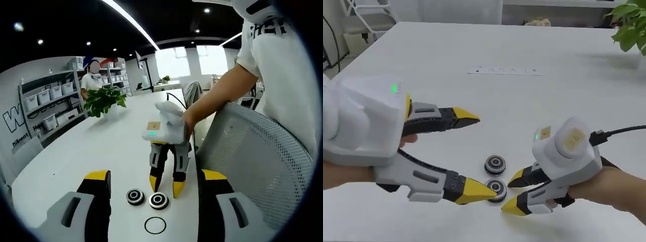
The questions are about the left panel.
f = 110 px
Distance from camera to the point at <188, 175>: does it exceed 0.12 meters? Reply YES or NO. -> YES.
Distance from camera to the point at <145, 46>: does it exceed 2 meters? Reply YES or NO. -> YES.
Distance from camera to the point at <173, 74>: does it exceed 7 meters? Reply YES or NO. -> NO.
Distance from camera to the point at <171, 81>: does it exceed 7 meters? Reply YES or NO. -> NO.
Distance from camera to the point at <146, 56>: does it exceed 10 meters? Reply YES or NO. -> NO.
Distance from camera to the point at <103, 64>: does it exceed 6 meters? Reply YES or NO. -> NO.
